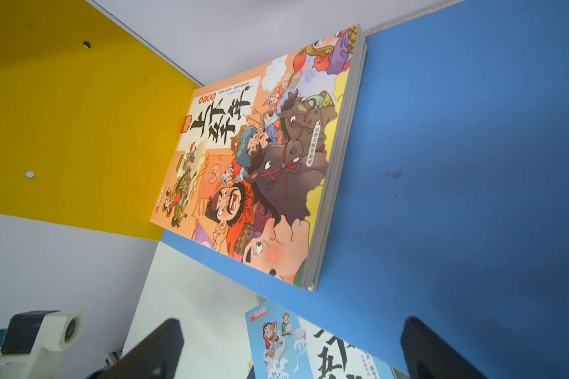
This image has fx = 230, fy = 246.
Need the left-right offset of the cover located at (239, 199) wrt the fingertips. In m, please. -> left: 0.041
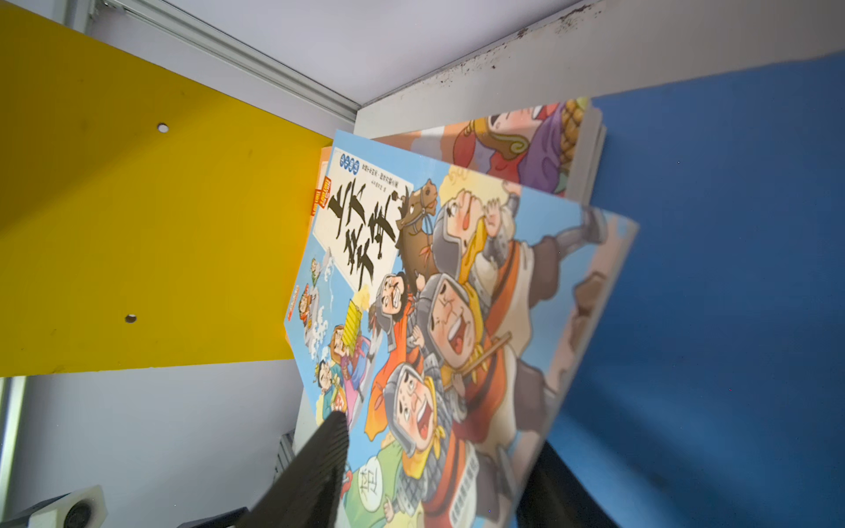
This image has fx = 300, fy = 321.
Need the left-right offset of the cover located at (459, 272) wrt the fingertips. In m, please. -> right: 0.011
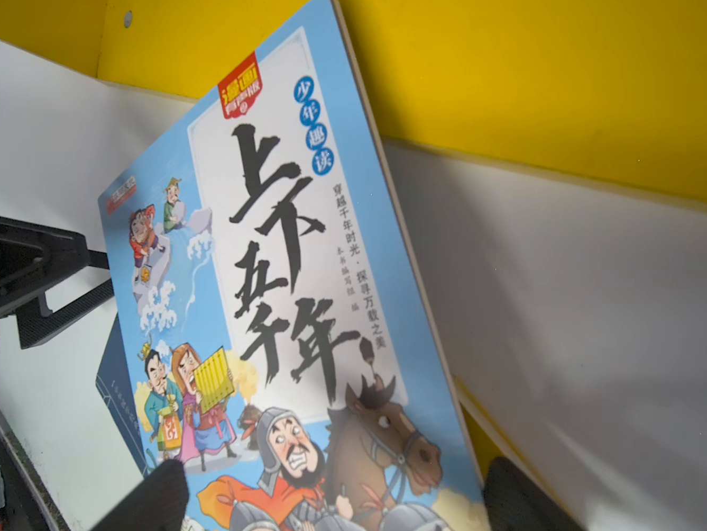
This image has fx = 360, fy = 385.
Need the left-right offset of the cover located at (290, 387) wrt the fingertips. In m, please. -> left: 0.016
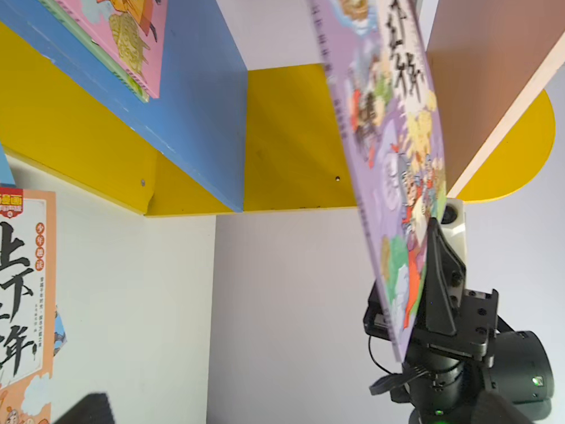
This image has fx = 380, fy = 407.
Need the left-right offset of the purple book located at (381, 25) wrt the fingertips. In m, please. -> right: 0.043
